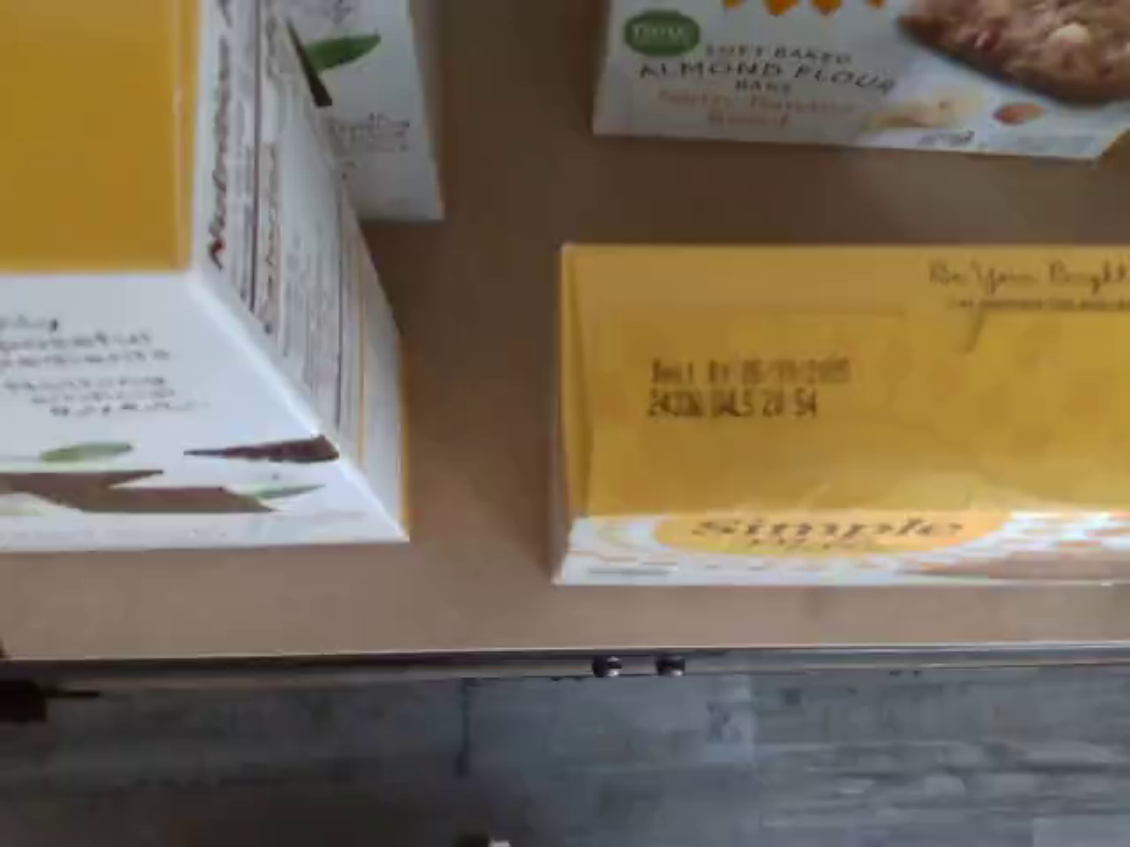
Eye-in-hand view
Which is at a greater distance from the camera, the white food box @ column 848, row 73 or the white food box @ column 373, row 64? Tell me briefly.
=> The white food box @ column 848, row 73.
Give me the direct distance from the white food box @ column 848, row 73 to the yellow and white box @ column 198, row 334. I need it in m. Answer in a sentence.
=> That's roughly 0.223 m.
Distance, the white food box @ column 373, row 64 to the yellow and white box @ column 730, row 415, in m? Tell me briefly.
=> Around 0.124 m.
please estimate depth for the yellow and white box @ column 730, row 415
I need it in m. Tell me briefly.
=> 0.163 m, roughly.
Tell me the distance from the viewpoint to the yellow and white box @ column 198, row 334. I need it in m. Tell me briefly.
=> 0.116 m, roughly.
